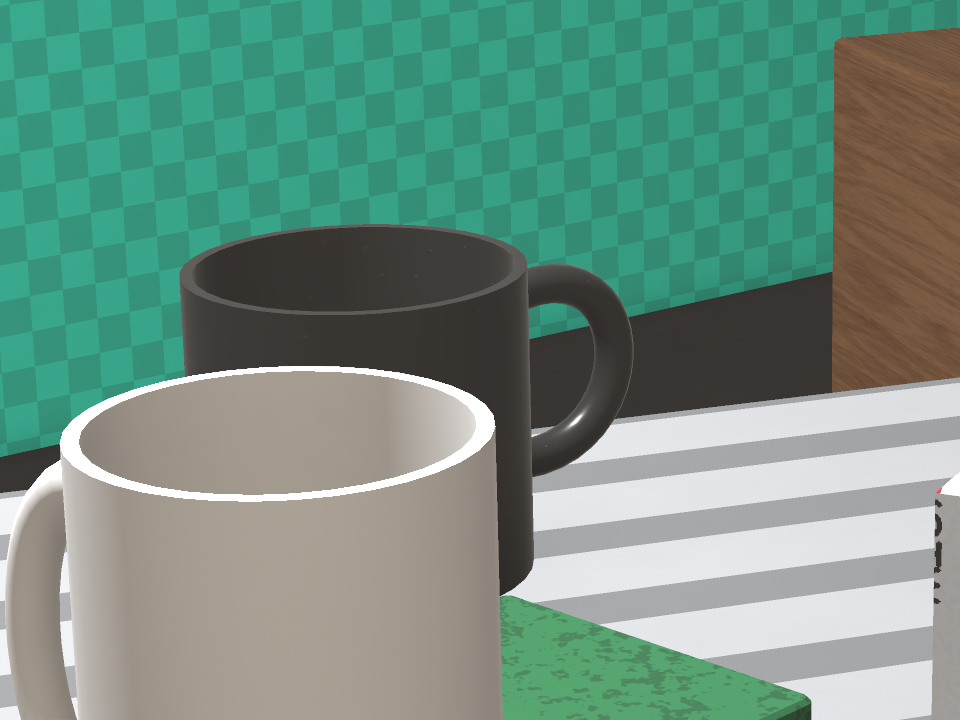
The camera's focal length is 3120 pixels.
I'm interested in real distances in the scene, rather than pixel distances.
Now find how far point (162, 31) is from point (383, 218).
0.419 m.

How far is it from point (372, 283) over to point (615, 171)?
3.453 m.

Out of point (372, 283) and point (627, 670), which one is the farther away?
Point (372, 283).

